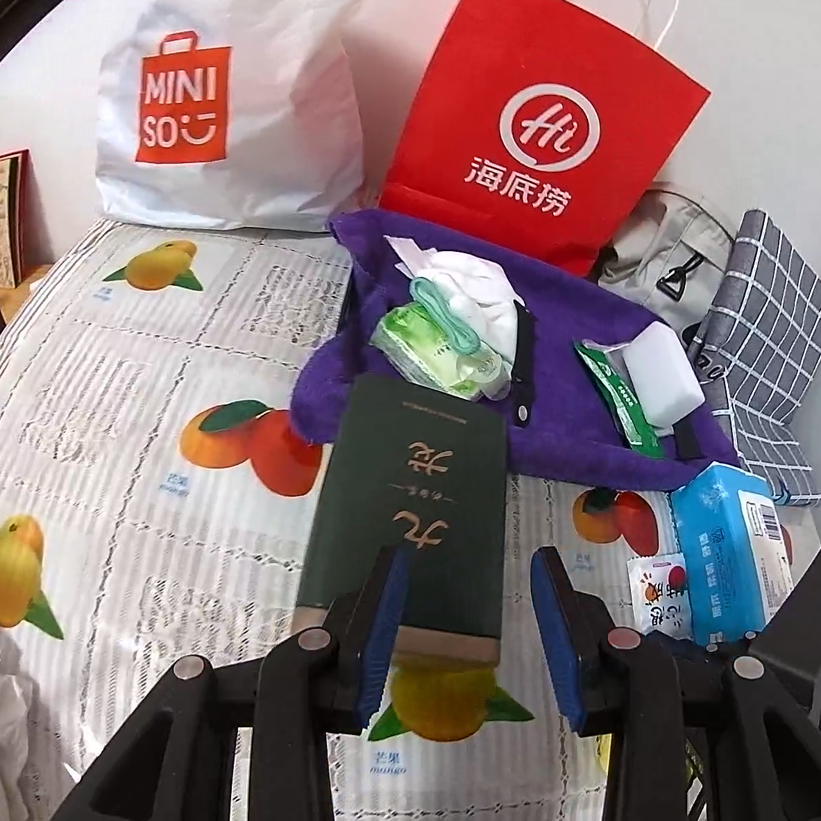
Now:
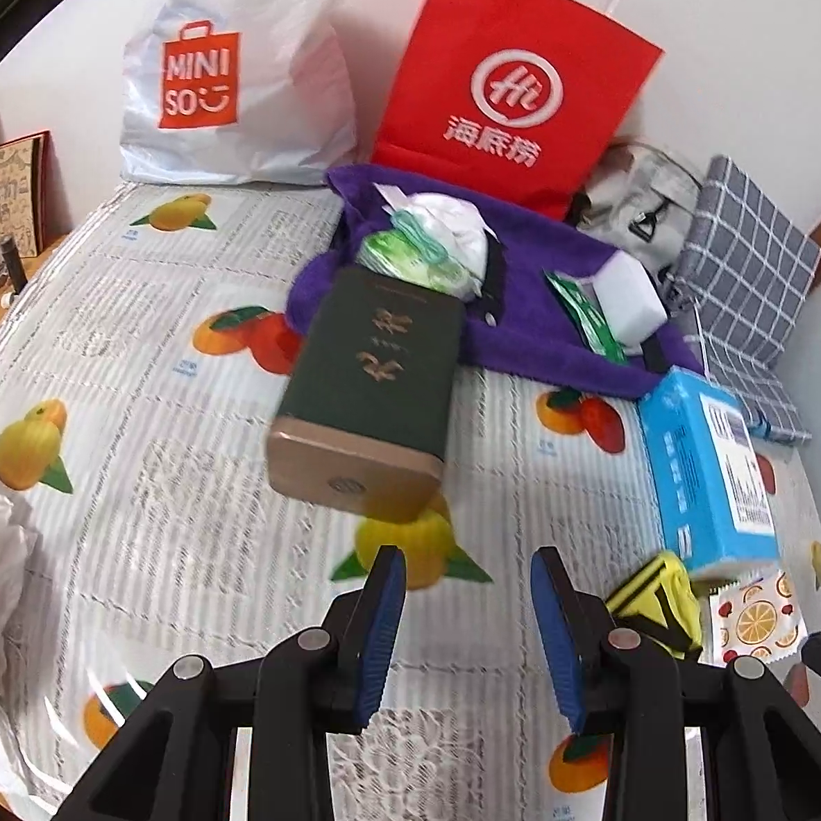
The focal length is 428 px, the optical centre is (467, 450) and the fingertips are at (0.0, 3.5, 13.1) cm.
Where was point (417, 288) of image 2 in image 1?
[453, 401]
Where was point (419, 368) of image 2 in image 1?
[467, 523]
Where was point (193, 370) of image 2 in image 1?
[184, 488]
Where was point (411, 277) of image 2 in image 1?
[439, 373]
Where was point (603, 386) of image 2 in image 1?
[640, 484]
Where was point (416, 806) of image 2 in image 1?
out of view
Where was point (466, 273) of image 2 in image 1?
[498, 358]
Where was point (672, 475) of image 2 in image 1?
[707, 579]
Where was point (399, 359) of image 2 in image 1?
[444, 515]
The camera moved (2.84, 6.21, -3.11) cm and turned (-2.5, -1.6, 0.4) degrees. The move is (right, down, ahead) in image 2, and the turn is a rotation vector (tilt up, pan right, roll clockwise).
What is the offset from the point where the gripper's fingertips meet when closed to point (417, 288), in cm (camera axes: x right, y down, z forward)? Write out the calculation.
Same point in image 1: (453, 401)
Lens distortion: too large to triangulate
Estimated depth ≈ 23.2 cm
Right of the camera ≈ -2.9 cm
Down from the camera ≈ -9.3 cm
From the fingertips = (right, down, depth) - fingertips = (-2.9, -9.3, 23.2) - (0.0, 3.5, 13.1) = (-2.9, -12.8, 10.1) cm
Between the fingers? no
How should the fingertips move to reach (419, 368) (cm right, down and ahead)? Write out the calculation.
Same point in image 1: (467, 523)
Lens distortion: small
Corrected for the turn = (467, 523) rotated by (2.5, 1.6, -0.4) degrees = (479, 504)
Disparity in y = 504 - 368 = 136 px
Pixels from centre = 504 - 450 = 54 px
Depth = (focal length × move down - pixels from centre × move ahead) / disparity = (428 × 6.21 - 54 × (-3.11)) / 136 = (2657.88 - (-167.94)) / 136 = 2825.82 / 136 = 20.8 cm
Right of the camera = (x - centre x) × depth / focal length = (419 - 467) × 20.8 / 428 = -2.3 cm
Down from the camera = (y - centre y) × depth / focal length = (368 - 450) × 20.8 / 428 = -4.0 cm
From the fingertips = (right, down, depth) - fingertips = (-2.3, -4.0, 20.8) - (0.0, 3.5, 13.1) = (-2.3, -7.5, 7.7) cm
Between the fingers? no
